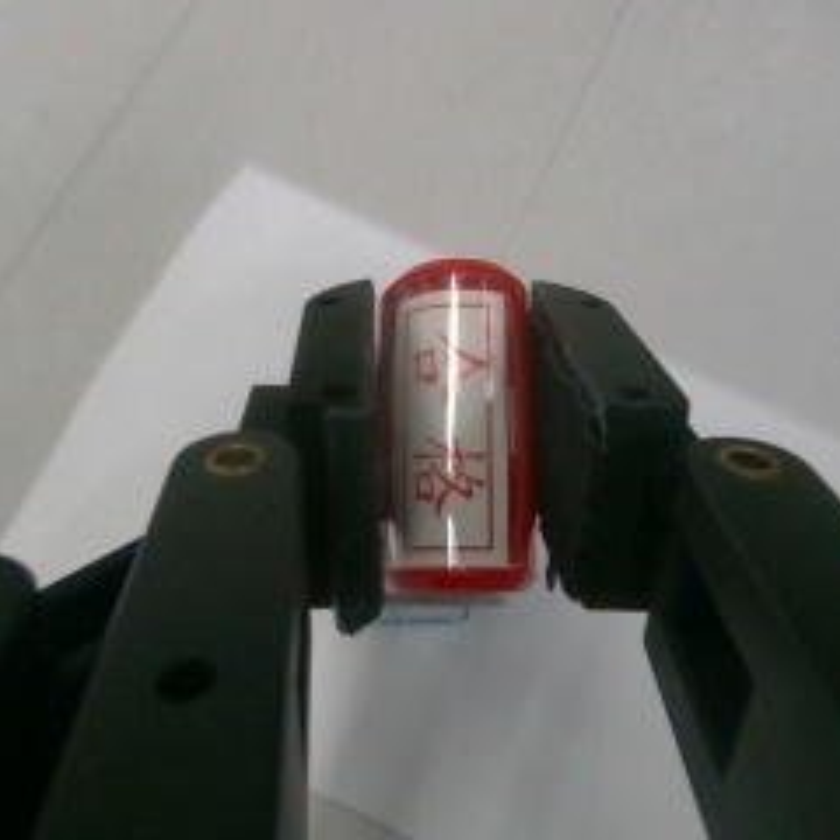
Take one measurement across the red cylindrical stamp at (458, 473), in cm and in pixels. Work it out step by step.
Physical size: about 4.7 cm
Opposite edges: (458, 260), (458, 596)
Size in the image = 596 - 260 = 336 px
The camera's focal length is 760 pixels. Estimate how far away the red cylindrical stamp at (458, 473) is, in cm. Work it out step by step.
Depth = focal length * physical size / size in the image = 760 * 4.7 / 336 = 10.6 cm
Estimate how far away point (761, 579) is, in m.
0.063
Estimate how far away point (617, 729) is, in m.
0.138
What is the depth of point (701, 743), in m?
0.073
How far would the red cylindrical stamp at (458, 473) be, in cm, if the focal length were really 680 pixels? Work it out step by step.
Depth = focal length * physical size / size in the image = 680 * 4.7 / 336 = 9.5 cm
